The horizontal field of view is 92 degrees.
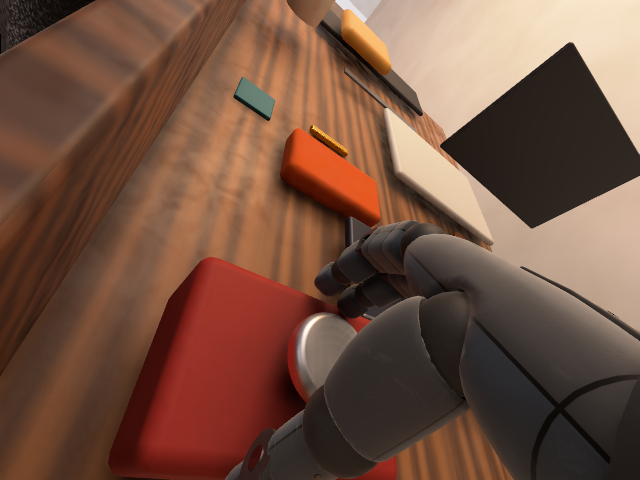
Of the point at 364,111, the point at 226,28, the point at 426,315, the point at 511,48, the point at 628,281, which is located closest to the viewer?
the point at 426,315

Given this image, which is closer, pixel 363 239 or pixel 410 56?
pixel 363 239

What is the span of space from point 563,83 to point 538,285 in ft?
1.532

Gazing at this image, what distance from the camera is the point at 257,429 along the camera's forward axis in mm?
127

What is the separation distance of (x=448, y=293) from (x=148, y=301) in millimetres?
192

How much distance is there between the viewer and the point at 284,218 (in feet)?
1.059

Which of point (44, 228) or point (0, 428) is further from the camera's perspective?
point (0, 428)

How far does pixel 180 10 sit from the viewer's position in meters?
0.172

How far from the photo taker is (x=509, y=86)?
121.7cm

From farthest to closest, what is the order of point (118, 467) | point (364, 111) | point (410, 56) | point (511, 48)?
point (410, 56) > point (511, 48) > point (364, 111) > point (118, 467)

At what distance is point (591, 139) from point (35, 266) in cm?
61.7

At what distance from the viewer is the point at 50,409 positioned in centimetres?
14.9

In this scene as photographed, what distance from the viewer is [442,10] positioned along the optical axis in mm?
1925

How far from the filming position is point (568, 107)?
1.358 ft

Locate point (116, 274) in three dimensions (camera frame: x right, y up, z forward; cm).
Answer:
(-12.9, -2.2, 19.7)

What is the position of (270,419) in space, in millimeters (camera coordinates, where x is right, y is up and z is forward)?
(-21, -76, 132)

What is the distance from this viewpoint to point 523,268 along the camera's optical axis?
0.082 meters

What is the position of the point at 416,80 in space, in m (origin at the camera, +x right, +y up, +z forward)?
(0.564, 0.932, 1.820)

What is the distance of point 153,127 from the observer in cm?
22.0

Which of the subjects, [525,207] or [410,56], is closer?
[525,207]

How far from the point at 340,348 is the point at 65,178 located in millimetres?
121

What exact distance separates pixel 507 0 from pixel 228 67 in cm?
170.0

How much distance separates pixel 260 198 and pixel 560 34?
1416mm
